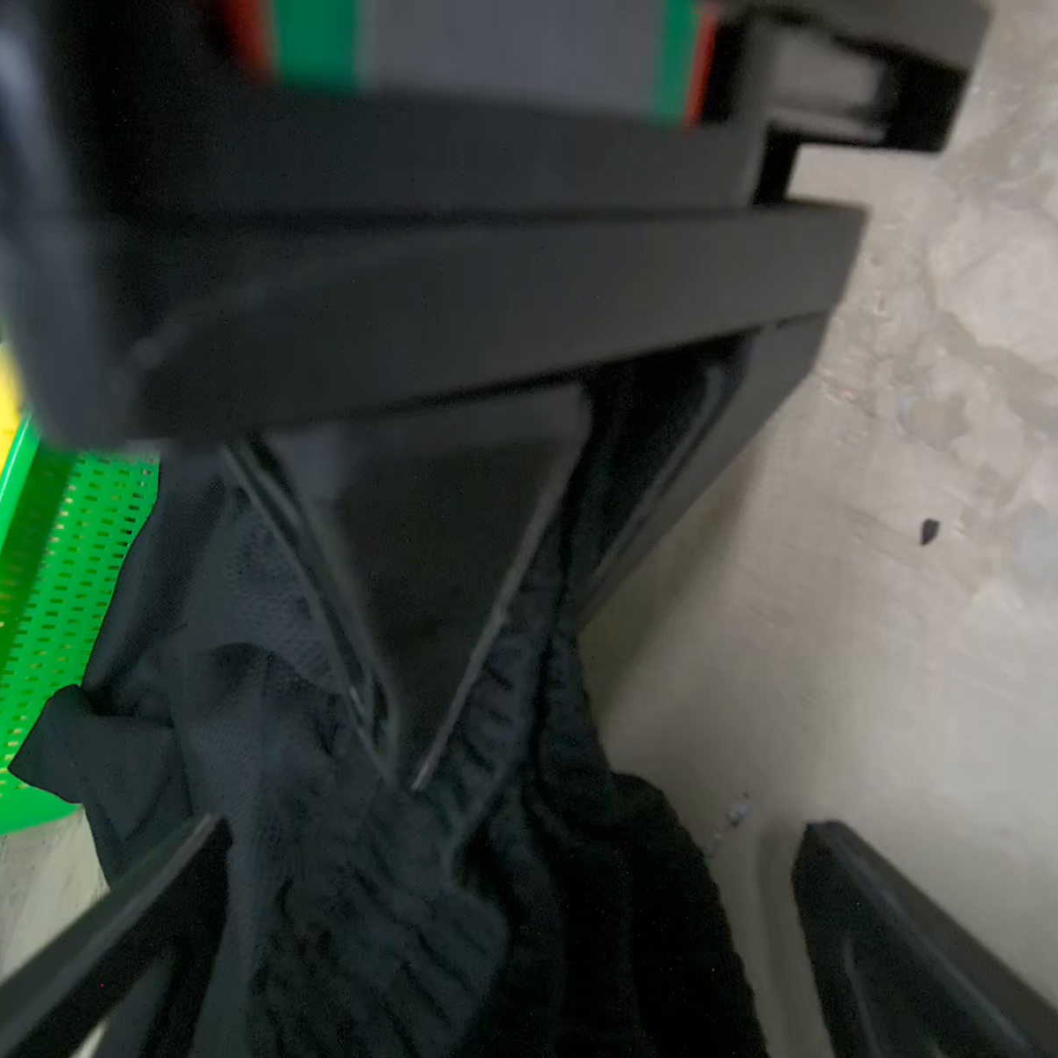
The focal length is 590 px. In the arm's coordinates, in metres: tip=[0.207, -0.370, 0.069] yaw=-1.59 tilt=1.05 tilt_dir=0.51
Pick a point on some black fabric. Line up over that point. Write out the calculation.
Black fabric: at (492, 912)
Going straight down, the gripper lands at: (533, 852)
Gap right in the picture: about 0.007 m (measured parallel to the ground, though from here the point appears left of the landing spot)
Gap up in the picture: about -0.005 m
Picture right, in the arm's axes = (cos(yaw), sin(yaw)) = (cos(-1.59), sin(-1.59)) = (-0.019, -1.000)
Picture up, in the arm's axes = (-sin(yaw), cos(yaw)) = (1.000, -0.019)
Move = gap right * picture right + gap up * picture up = 0.007 * (-0.019, -1.000) + (-0.005) * (1.000, -0.019) = (-0.005, -0.007) m
Goal = tip + move = (0.207, -0.370) + (-0.005, -0.007) = (0.202, -0.377) m
Length of the move = sqrt((-0.005)^2 + (-0.007)^2) = 0.009 m
Already lined up (within 0.02 m)? 0.009 < 0.02, so yes
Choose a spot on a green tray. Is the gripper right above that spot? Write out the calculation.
Green tray: at (69, 509)
Going straight down, the gripper lands at: (533, 852)
Gap right in the picture: about -0.307 m
Gap up in the picture: about 0.133 m
Picture right, in the arm's axes = (cos(yaw), sin(yaw)) = (cos(-1.59), sin(-1.59)) = (-0.019, -1.000)
Picture up, in the arm's axes = (-sin(yaw), cos(yaw)) = (1.000, -0.019)
Move = gap right * picture right + gap up * picture up = -0.307 * (-0.019, -1.000) + 0.133 * (1.000, -0.019) = (0.139, 0.304) m
Goal = tip + move = (0.207, -0.370) + (0.139, 0.304) = (0.346, -0.066) m
Length of the move = sqrt(0.139^2 + 0.304^2) = 0.334 m
Lined up (within 0.02 m)? 0.334 >= 0.02, so no
